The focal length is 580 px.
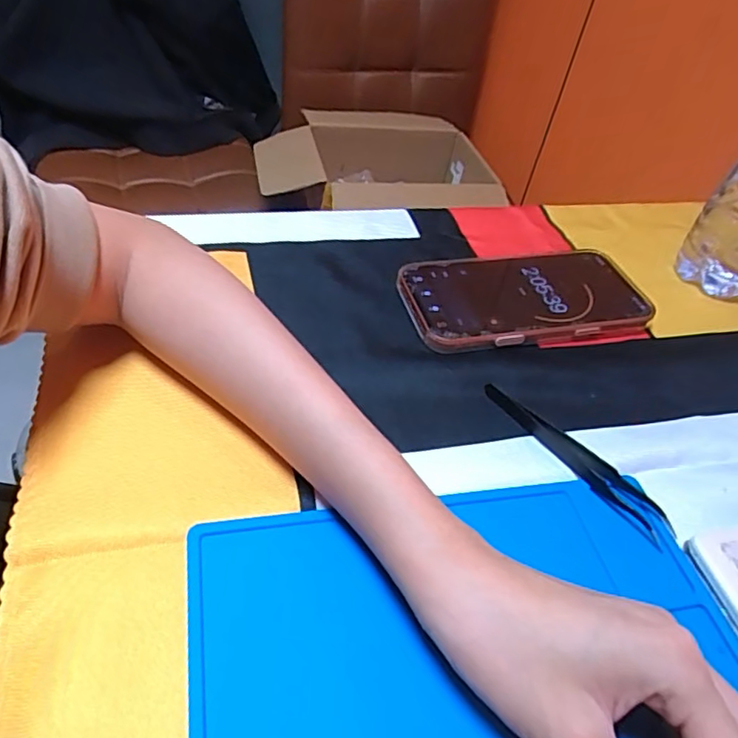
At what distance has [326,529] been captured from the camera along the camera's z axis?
0.870 ft

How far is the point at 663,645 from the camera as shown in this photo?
7.51 inches

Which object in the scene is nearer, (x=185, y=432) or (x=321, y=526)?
(x=321, y=526)

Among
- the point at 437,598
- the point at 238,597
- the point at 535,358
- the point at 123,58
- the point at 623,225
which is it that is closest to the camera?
the point at 437,598

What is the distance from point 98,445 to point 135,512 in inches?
1.80

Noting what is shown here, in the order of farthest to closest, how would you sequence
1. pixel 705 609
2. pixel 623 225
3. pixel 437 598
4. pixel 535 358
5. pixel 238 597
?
pixel 623 225 → pixel 535 358 → pixel 705 609 → pixel 238 597 → pixel 437 598

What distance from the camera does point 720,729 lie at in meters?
0.183

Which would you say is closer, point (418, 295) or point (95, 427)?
point (95, 427)

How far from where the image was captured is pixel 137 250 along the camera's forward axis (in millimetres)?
304

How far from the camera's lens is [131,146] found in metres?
1.119

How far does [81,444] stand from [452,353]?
217 millimetres

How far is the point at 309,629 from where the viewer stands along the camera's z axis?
0.239 meters

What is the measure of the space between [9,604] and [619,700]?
232 millimetres

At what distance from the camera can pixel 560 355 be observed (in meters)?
0.382

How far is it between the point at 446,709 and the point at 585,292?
0.288m

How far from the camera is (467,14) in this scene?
1093mm

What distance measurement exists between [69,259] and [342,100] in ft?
3.540

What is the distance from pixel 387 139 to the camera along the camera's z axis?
41.32 inches

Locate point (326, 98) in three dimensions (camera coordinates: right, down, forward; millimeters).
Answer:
(-92, -574, 1226)

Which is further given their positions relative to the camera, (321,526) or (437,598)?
(321,526)

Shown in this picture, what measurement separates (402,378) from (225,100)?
1.125 meters

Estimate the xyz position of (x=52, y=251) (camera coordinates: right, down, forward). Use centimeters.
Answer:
(-14.7, -5.4, 26.2)

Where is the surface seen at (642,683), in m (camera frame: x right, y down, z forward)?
(0.087, 0.100, 0.189)
